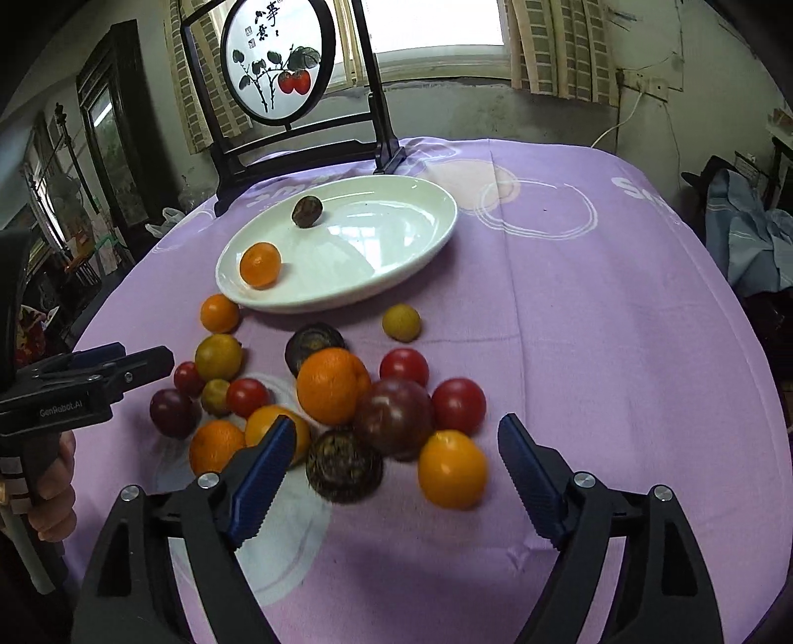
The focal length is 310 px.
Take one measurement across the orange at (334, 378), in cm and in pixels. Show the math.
Real size ≈ 4.2 cm
Edges: (313, 417), (349, 352)
Size in the image = sqrt((349 - 313)^2 + (417 - 352)^2) = 74 px
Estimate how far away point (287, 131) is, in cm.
41.7
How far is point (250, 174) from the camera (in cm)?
49.8
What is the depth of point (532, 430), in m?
0.156
